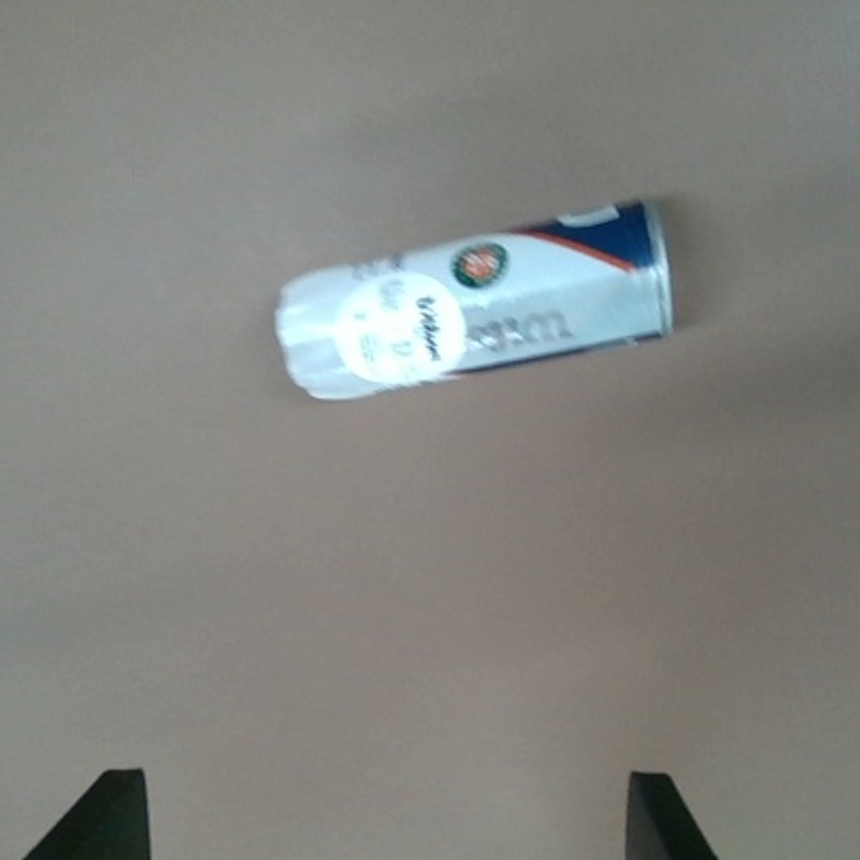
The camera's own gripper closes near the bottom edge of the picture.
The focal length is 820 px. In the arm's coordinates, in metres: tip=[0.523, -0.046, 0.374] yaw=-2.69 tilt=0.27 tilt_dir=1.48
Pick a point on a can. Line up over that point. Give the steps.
Can: pixel (473, 328)
Where the gripper would land: (504, 424)
Gap right in the image ≈ -0.012 m
Gap up in the image ≈ 0.068 m
Image right, in the arm's axes = (cos(yaw), sin(yaw)) = (cos(-2.69), sin(-2.69)) = (-0.900, -0.436)
Image up, in the arm's axes = (-sin(yaw), cos(yaw)) = (0.436, -0.900)
Move = gap right × image right + gap up × image up = -0.012 × (-0.900, -0.436) + 0.068 × (0.436, -0.900) = (0.040, -0.056) m
New position = tip + move = (0.523, -0.046) + (0.040, -0.056) = (0.563, -0.102) m
Length of the move = √(0.040² + (-0.056)²) = 0.069 m
Lined up already (within 0.02 m)? 0.069 ≥ 0.02, so no
